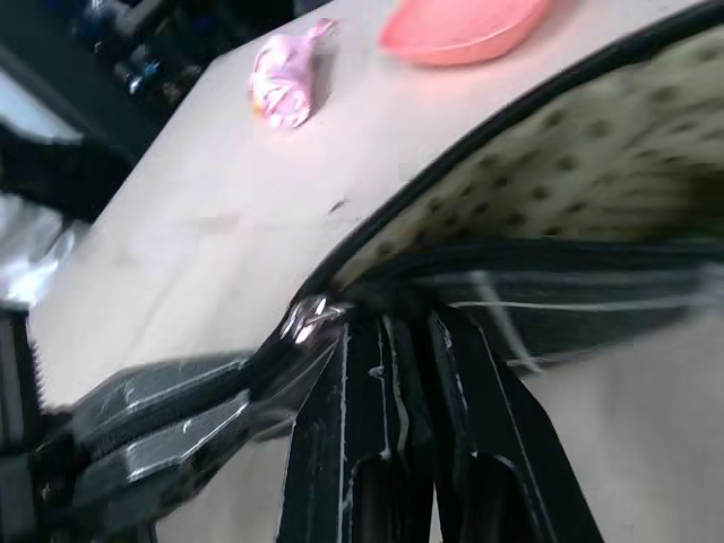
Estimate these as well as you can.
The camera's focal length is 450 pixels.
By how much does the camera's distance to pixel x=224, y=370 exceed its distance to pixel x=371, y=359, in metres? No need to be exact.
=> 0.03
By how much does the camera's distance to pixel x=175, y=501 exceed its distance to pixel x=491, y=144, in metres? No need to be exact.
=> 0.03
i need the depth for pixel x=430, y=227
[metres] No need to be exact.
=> 0.09
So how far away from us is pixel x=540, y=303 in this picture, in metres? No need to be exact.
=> 0.09
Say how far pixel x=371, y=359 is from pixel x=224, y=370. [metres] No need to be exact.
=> 0.04
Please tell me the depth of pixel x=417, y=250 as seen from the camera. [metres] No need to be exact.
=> 0.09
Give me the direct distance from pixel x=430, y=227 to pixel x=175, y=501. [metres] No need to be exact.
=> 0.09
